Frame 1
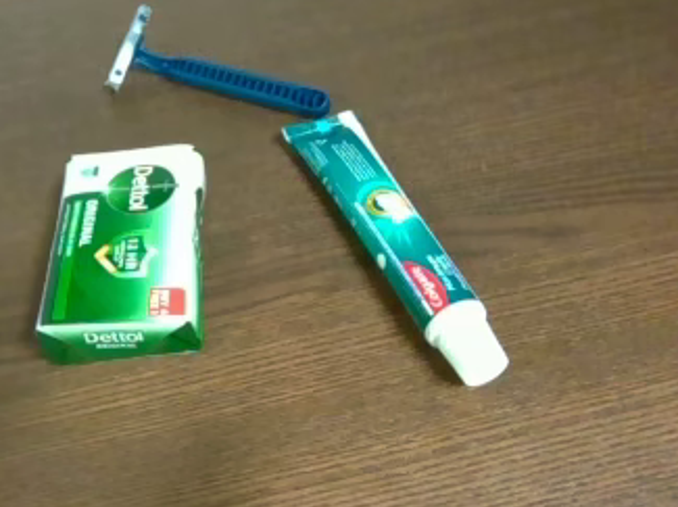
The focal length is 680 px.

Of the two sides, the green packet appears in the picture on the left.
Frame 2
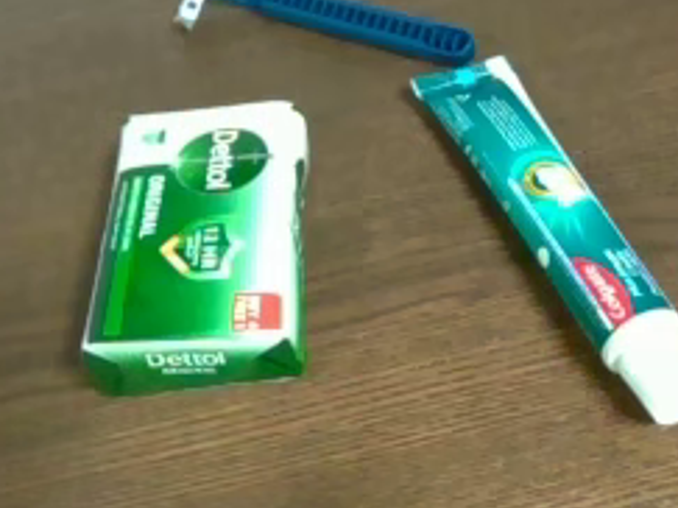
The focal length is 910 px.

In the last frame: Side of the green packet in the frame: left.
